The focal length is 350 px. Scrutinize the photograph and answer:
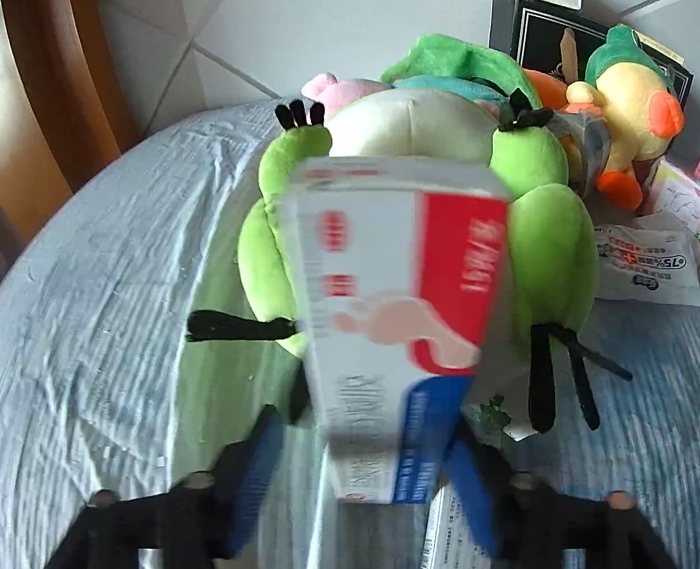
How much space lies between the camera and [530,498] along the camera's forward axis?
0.204 ft

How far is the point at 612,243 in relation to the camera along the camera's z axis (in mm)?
170

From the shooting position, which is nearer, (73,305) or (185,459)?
(185,459)

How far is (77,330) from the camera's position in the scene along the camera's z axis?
0.680ft

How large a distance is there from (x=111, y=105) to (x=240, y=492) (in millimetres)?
611

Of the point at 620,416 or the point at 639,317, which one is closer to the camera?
the point at 620,416

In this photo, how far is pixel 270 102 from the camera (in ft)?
1.57

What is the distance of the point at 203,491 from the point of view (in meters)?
0.07

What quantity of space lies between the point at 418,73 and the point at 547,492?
0.32 meters

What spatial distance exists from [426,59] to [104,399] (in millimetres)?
355

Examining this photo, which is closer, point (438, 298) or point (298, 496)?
point (438, 298)

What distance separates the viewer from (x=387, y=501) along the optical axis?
4.75 inches

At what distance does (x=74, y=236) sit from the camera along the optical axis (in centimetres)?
29.6

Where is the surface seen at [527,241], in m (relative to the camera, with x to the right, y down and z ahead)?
(0.051, -0.014, 0.091)

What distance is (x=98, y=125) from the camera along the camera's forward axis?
41.6 centimetres

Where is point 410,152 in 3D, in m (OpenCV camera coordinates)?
(0.030, -0.068, 0.167)

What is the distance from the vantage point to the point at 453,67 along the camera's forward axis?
24.1 centimetres

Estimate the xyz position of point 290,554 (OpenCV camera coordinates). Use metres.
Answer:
(-0.027, 0.113, 0.114)

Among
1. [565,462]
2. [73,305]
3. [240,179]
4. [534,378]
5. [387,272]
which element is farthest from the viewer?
[240,179]

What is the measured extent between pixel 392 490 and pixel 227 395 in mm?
98

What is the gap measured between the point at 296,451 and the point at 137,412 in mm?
99

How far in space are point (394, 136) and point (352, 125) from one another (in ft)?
0.08

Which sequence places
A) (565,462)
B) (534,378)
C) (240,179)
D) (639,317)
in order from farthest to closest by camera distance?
(240,179), (639,317), (565,462), (534,378)
